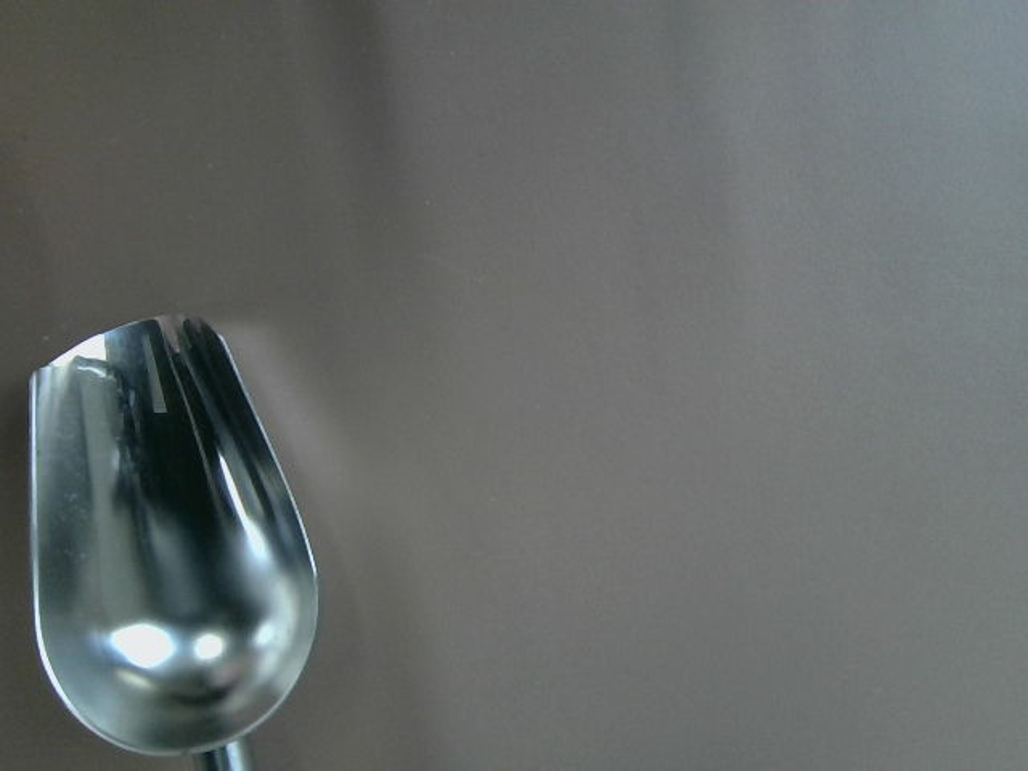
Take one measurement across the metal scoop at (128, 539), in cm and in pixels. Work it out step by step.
Actual span ~ 9.3 cm
Edge pixels: (30, 550), (300, 522)
Span in pixels = sqrt((300 - 30)**2 + (550 - 522)**2) = 271 px
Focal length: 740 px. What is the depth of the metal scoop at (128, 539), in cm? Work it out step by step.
Distance from the camera = focal length * actual span / span in pixels = 740 * 9.3 / 271 = 25.4 cm
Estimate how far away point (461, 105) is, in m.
0.270
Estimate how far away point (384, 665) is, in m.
0.294
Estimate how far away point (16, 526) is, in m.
0.285
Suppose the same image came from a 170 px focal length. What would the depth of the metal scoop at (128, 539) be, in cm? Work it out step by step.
Distance from the camera = focal length * actual span / span in pixels = 170 * 9.3 / 271 = 5.8 cm
